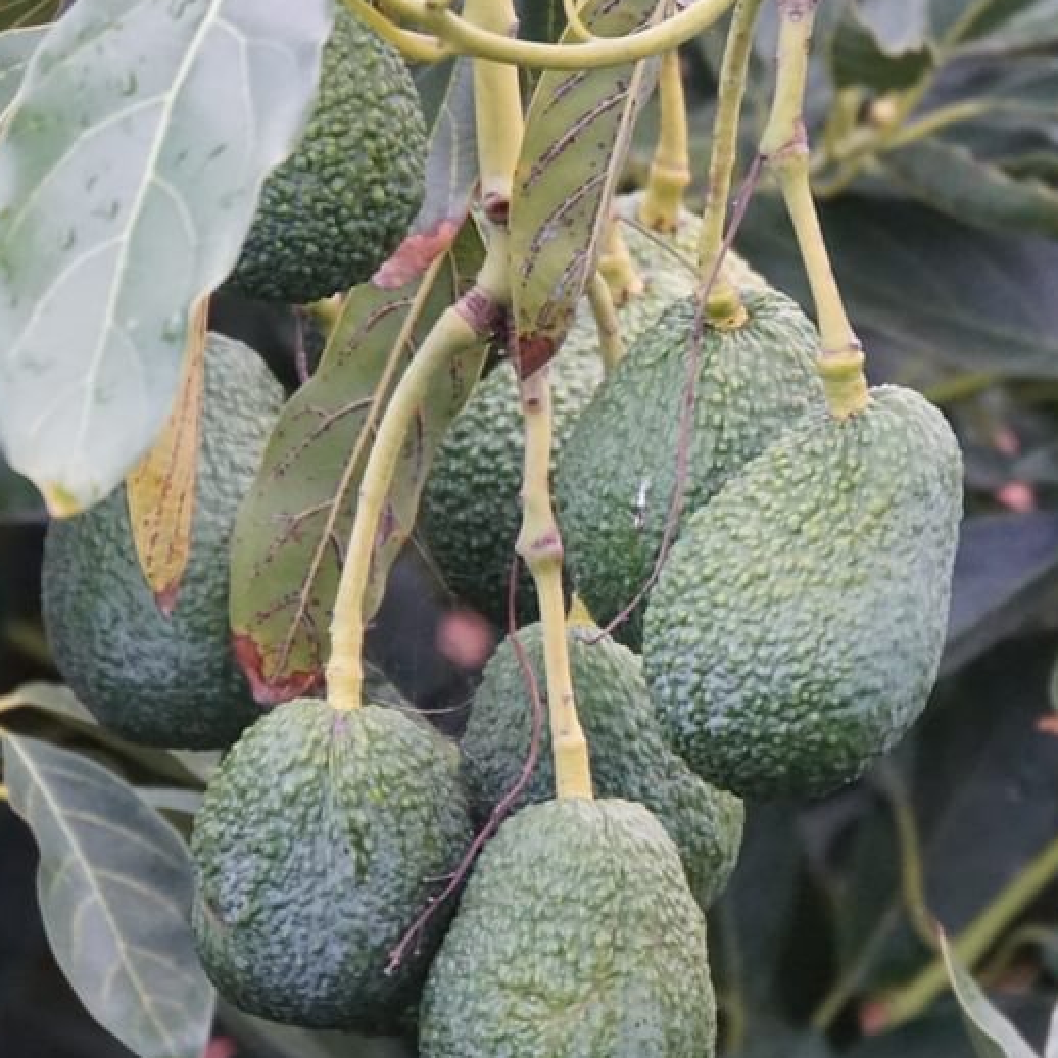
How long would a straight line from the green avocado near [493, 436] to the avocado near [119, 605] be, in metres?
0.099 m.
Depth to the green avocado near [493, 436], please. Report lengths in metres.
0.918 m.
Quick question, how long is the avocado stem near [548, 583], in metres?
0.093 m.
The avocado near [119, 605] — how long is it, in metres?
0.098 m.
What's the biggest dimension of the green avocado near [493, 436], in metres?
0.103 m.
